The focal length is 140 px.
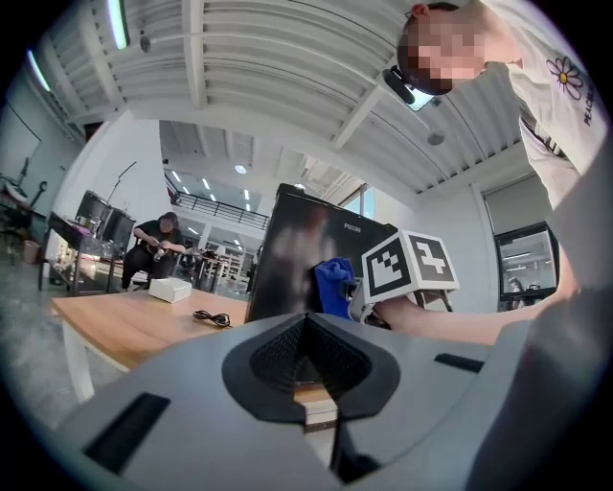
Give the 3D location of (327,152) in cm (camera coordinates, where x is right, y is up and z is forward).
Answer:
(29.4, 120.7, 173.3)

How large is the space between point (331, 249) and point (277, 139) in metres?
1.889

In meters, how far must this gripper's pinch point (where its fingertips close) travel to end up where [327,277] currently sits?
0.170

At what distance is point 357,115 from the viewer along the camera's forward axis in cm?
117.6

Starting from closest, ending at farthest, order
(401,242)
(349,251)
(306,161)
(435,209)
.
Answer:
(401,242) < (349,251) < (435,209) < (306,161)

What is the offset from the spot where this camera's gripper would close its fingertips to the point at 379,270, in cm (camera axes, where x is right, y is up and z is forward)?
(7.8, 2.1, 4.5)

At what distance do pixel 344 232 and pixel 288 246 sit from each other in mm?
148

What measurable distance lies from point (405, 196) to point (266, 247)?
2802 millimetres

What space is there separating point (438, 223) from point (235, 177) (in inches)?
264.62

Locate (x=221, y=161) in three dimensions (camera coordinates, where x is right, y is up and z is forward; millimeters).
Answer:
(-3555, 3494, 5189)

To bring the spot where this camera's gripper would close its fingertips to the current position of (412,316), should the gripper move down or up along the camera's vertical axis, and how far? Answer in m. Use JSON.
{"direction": "down", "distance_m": 0.031}

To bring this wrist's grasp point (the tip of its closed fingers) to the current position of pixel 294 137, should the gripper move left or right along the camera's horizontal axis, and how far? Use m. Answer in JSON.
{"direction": "left", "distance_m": 0.144}

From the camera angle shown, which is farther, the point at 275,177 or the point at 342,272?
the point at 275,177

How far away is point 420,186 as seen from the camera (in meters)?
2.133

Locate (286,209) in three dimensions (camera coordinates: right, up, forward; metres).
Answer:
(-0.043, 0.079, 0.331)

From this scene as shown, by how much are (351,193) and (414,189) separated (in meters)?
3.623

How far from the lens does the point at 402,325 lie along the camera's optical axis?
0.136m

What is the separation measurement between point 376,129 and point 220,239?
609.0 cm

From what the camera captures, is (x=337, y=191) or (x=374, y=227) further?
(x=337, y=191)

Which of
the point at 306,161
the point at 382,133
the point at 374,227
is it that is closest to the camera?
the point at 374,227

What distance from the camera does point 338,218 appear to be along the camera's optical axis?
0.364 meters

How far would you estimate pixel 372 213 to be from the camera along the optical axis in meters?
4.162

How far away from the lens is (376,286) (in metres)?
0.152

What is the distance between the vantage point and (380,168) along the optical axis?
2.024m

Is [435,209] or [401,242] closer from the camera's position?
[401,242]

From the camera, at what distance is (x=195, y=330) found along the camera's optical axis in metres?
0.396

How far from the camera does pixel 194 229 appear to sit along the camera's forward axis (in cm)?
529.1
